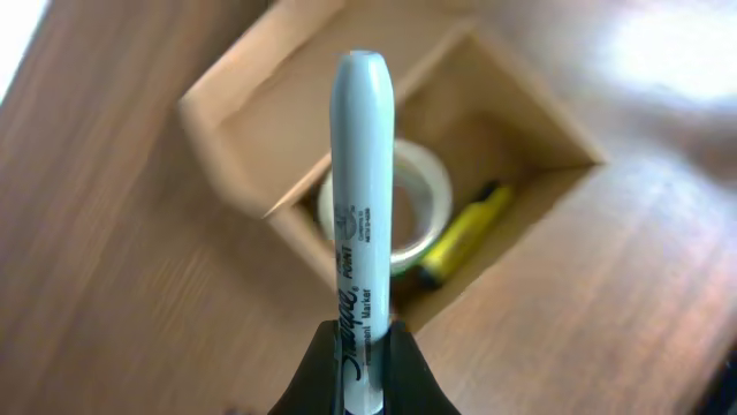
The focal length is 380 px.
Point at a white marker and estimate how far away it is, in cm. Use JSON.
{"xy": [362, 103], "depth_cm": 6.8}
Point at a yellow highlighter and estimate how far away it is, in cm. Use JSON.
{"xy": [462, 238], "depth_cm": 31.5}
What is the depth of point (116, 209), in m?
0.358
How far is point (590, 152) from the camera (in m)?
0.257
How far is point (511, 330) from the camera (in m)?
0.362
